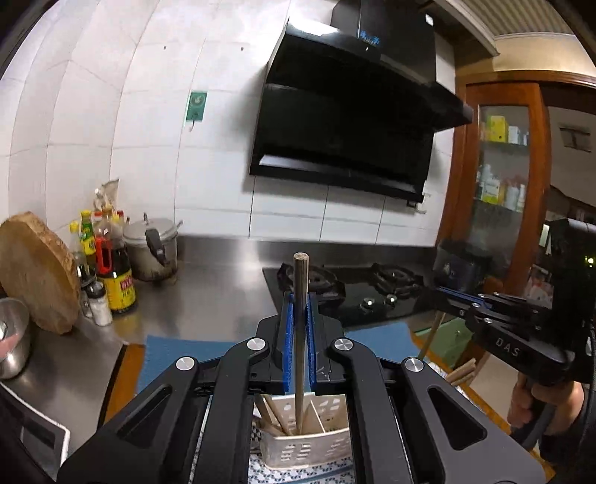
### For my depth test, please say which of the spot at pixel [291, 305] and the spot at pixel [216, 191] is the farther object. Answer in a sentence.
The spot at pixel [216, 191] is the farther one.

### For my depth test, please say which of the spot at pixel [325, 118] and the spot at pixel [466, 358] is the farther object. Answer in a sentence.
The spot at pixel [466, 358] is the farther one.

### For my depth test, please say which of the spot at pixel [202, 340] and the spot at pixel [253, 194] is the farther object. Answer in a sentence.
The spot at pixel [253, 194] is the farther one.

